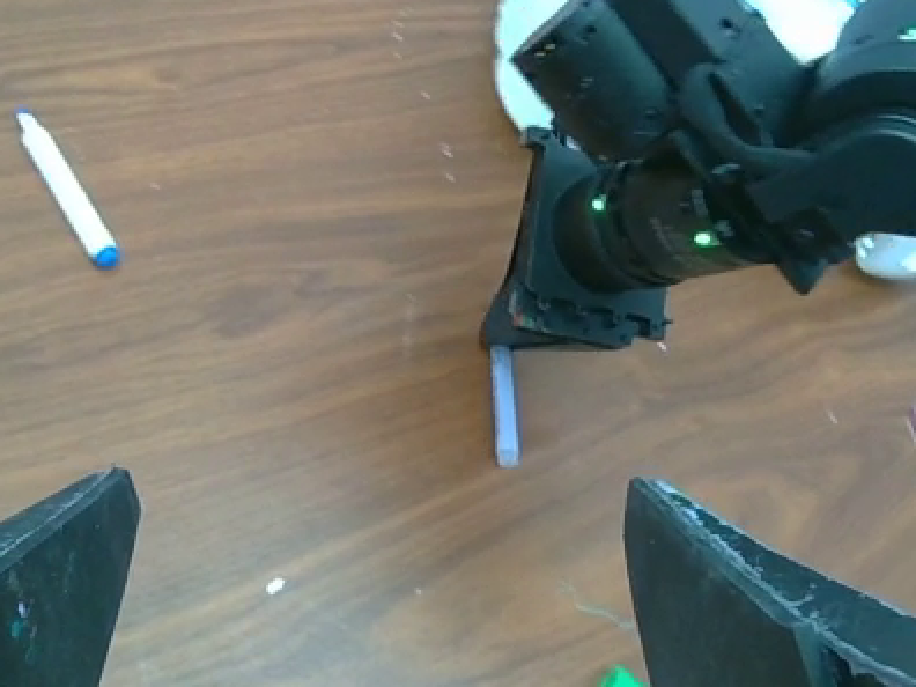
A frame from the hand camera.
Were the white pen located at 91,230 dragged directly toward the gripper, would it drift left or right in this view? right
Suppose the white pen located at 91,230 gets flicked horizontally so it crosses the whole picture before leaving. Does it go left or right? right
